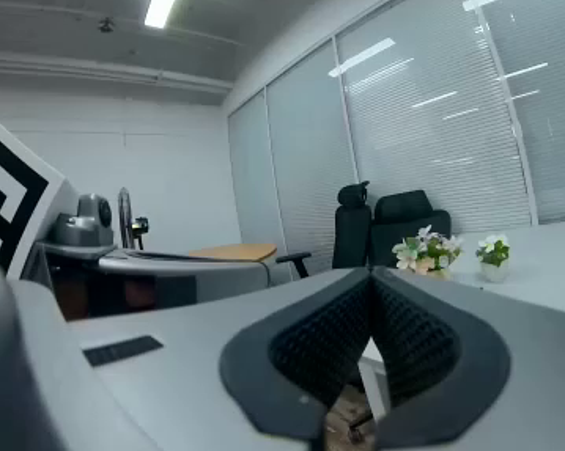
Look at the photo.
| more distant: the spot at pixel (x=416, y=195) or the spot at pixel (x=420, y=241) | The spot at pixel (x=416, y=195) |
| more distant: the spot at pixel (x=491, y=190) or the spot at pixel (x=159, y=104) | The spot at pixel (x=159, y=104) |
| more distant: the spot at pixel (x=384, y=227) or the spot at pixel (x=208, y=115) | The spot at pixel (x=208, y=115) |
